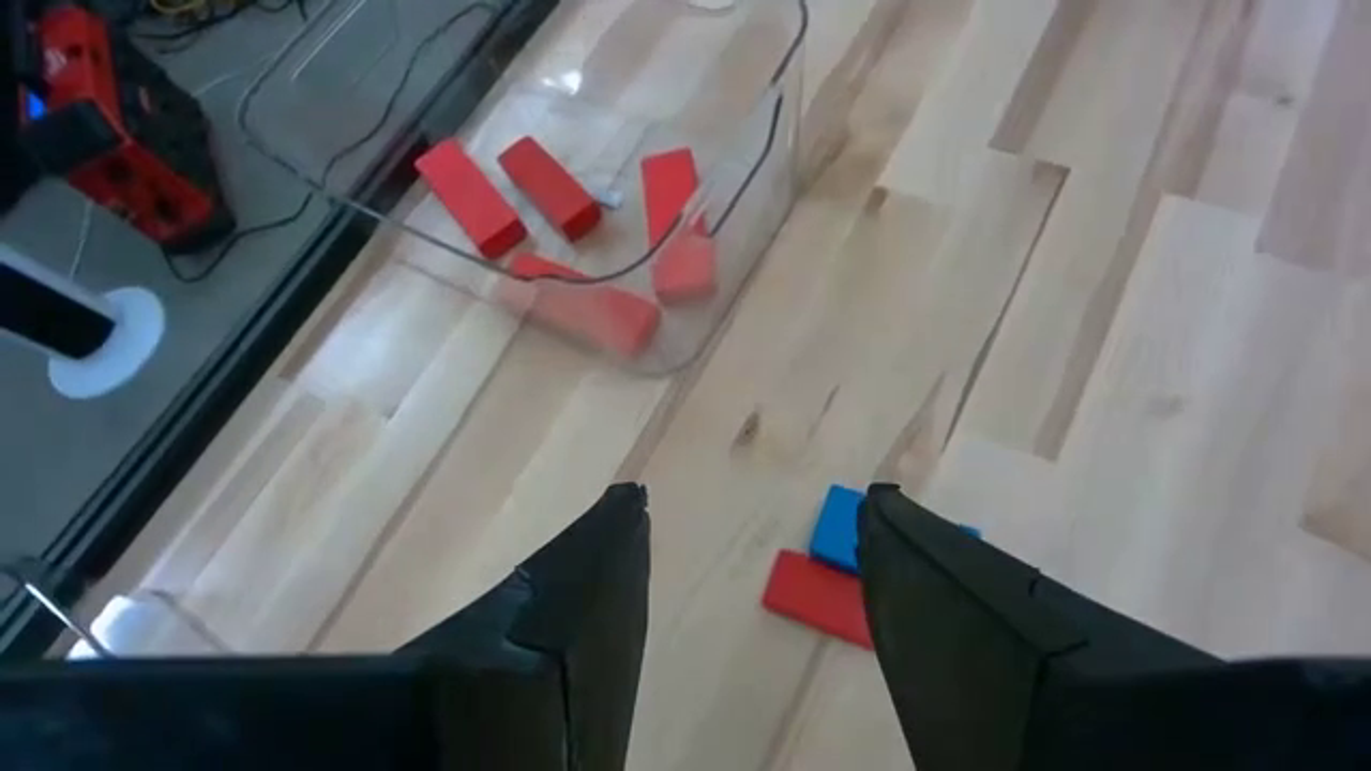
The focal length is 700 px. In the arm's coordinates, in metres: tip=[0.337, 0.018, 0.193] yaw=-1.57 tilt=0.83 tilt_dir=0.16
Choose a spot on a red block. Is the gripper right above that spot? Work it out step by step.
Red block: at (821, 596)
Where the gripper would land: (800, 654)
Error right in the image ≈ 0.011 m
Error up in the image ≈ 0.020 m
Image right, in the arm's axes = (cos(yaw), sin(yaw)) = (cos(-1.57), sin(-1.57)) = (0.001, -1.000)
Image up, in the arm's axes = (-sin(yaw), cos(yaw)) = (1.000, 0.001)
Move = error right × image right + error up × image up = 0.011 × (0.001, -1.000) + 0.020 × (1.000, 0.001) = (0.020, -0.011) m
Target = tip + move = (0.337, 0.018) + (0.020, -0.011) = (0.357, 0.007) m
Length of the move = √(0.020² + (-0.011)²) = 0.023 m
Lined up (within 0.02 m)? 0.023 ≥ 0.02, so no
